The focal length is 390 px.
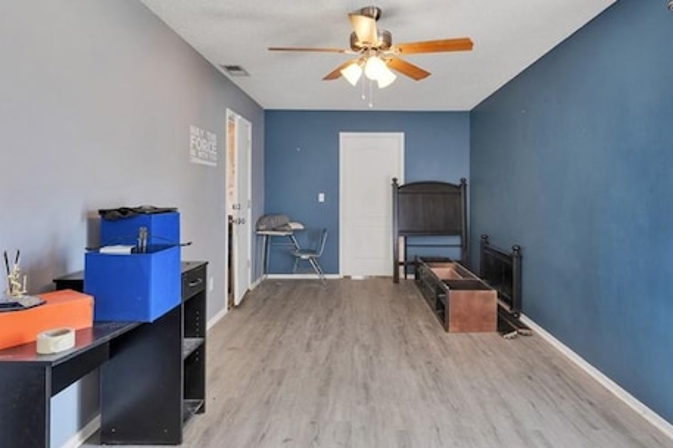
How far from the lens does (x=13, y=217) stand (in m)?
1.66

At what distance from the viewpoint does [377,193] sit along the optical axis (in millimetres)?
5540

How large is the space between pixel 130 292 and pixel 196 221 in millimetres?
1717

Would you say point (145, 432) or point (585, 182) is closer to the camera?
point (145, 432)

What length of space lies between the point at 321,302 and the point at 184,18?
9.90 ft

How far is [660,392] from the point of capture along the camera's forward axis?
1.97 m

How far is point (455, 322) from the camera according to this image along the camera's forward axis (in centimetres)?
343

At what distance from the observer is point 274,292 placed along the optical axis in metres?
4.91

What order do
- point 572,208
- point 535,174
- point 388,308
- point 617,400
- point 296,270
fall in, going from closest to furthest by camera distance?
1. point 617,400
2. point 572,208
3. point 535,174
4. point 388,308
5. point 296,270

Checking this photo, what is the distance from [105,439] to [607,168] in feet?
10.4

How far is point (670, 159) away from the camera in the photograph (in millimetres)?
1822

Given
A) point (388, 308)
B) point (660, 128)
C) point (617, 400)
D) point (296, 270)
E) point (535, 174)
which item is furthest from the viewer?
point (296, 270)

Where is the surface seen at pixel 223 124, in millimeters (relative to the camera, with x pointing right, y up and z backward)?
(-1087, 982, -3847)

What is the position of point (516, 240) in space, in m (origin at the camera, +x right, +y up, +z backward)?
(1.85, -0.17, -3.87)

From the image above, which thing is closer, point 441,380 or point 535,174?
point 441,380

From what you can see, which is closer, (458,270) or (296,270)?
(458,270)

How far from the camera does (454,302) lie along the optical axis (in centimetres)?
341

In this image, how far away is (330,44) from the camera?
2.93 metres

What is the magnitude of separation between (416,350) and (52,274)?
93.4 inches

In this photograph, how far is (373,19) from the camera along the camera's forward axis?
6.85 ft

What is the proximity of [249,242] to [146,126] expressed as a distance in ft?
8.40

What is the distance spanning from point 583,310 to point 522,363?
0.58 m

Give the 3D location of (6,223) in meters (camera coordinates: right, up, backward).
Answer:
(-1.27, 0.01, -1.63)
